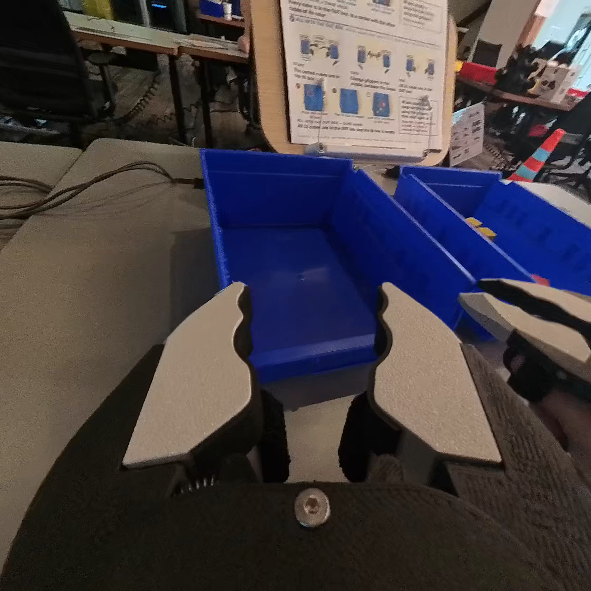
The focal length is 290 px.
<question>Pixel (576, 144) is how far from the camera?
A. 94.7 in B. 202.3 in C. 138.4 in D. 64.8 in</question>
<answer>A</answer>
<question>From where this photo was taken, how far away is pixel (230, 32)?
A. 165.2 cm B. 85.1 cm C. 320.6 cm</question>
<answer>C</answer>
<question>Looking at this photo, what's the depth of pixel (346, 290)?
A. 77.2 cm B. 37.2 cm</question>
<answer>B</answer>
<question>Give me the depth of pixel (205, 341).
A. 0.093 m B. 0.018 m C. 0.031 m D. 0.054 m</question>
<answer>A</answer>
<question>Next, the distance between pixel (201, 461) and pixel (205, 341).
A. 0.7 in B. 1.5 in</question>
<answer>B</answer>
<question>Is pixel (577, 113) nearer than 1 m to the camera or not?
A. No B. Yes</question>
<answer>A</answer>
